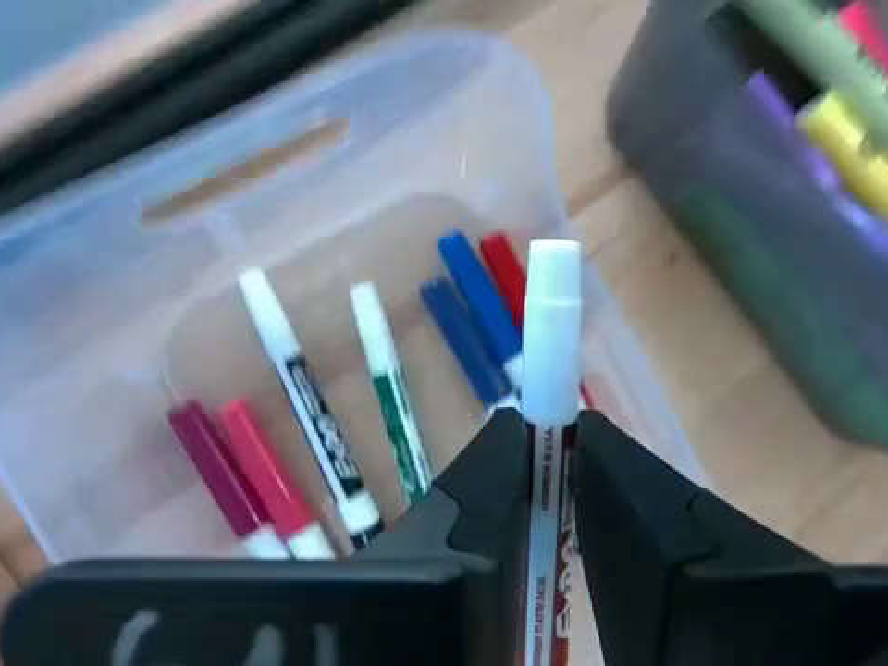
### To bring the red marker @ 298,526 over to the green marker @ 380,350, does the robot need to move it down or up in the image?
Up

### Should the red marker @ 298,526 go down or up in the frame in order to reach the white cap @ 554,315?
Up

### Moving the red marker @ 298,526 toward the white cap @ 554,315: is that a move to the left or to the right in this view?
Right

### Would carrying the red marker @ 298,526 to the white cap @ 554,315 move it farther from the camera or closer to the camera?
Closer

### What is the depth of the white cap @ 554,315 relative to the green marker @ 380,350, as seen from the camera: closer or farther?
Closer

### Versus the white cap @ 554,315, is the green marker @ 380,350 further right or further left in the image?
Left

